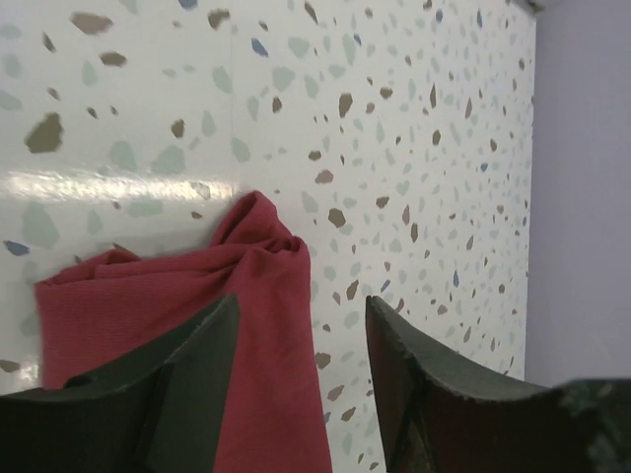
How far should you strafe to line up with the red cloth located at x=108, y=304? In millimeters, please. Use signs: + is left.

105

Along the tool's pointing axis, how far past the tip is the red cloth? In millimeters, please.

29

